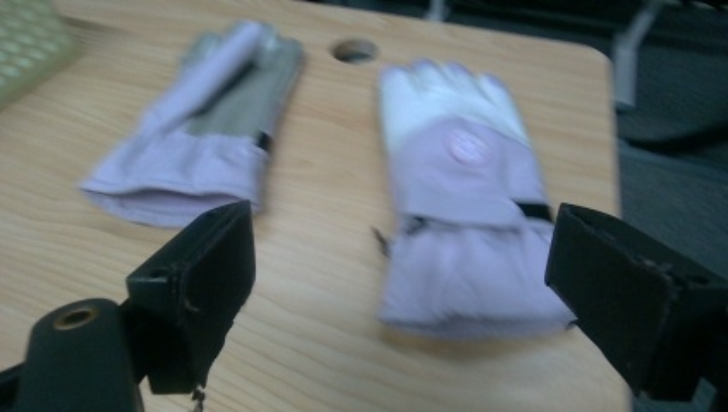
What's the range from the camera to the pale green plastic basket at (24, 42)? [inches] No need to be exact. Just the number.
14
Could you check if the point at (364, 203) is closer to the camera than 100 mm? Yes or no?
no
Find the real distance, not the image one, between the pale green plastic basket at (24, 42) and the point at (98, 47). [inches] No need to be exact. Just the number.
3
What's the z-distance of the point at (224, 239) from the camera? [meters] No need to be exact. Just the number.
0.08
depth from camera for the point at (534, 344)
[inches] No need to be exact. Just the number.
8
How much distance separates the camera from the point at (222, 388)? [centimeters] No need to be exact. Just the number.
20
